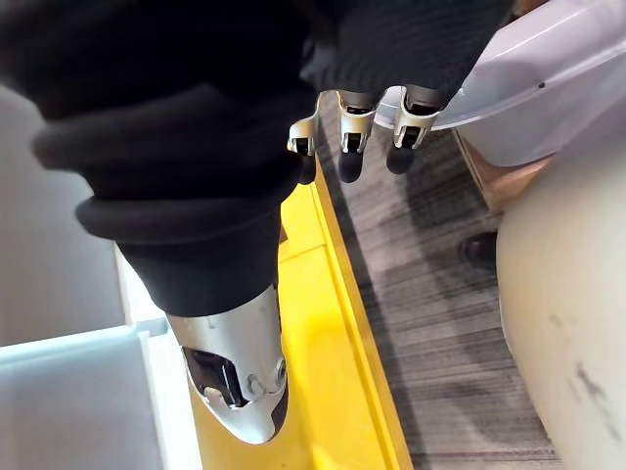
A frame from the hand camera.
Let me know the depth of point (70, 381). It's roughly 76.9 centimetres from the lens.
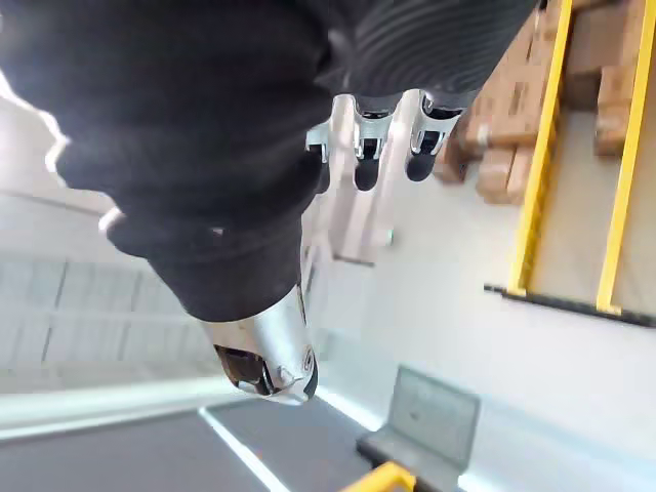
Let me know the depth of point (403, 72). It's roughly 6.6 centimetres from the lens.
